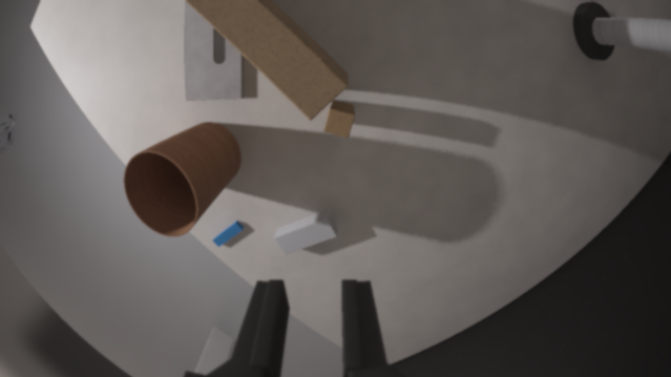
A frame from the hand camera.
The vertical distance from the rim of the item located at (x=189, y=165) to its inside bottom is 12.5 cm.
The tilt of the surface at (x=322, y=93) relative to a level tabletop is 0 degrees.
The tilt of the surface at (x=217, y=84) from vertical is 90 degrees.
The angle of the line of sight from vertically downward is 25 degrees.
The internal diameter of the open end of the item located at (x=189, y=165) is 9.3 cm.
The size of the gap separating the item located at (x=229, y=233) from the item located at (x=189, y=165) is 6.0 cm.
